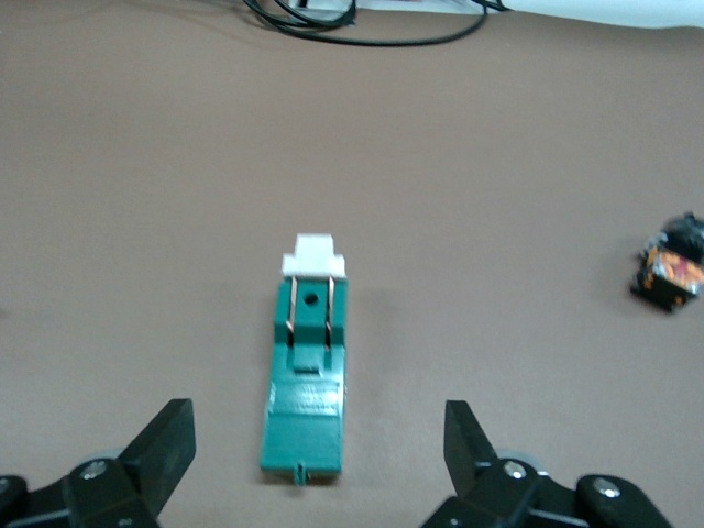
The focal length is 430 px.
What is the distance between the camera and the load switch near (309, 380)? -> About 24.2 centimetres
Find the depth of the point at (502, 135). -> About 40.4 centimetres
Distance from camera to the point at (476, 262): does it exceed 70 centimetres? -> Nope
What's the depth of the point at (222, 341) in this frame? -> About 28.4 centimetres
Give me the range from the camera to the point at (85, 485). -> About 9.8 centimetres
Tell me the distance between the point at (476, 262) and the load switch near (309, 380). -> About 16.1 centimetres
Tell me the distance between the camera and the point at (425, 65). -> About 46.0 centimetres
